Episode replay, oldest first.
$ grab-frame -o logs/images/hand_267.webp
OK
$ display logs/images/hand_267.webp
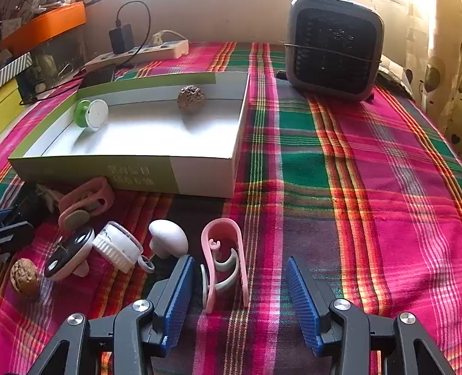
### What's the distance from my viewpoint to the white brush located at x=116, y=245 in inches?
4.3 inches

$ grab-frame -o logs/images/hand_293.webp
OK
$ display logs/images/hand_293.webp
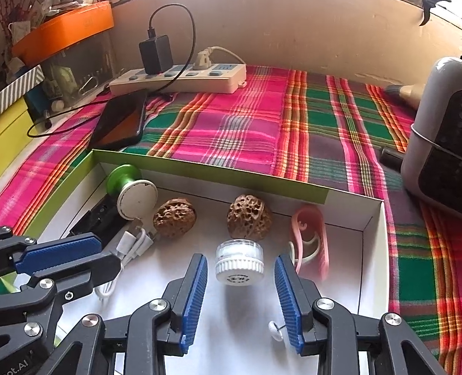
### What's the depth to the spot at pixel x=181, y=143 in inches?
9.4 inches

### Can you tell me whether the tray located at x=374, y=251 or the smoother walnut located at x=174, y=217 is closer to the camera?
the tray

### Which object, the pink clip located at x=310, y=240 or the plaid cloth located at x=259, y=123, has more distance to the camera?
the plaid cloth

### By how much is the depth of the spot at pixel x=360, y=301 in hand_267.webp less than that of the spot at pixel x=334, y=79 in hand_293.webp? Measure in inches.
10.0 inches

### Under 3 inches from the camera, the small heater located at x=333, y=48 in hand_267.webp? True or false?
false

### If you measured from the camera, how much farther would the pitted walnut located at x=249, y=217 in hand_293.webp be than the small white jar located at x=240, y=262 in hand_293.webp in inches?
0.8 inches

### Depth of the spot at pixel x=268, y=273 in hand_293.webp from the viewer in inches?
5.3 inches

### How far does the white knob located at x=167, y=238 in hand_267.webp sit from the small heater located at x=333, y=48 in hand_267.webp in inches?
10.2 inches

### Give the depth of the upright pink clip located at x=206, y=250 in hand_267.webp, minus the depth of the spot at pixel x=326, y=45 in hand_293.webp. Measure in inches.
-9.6 inches

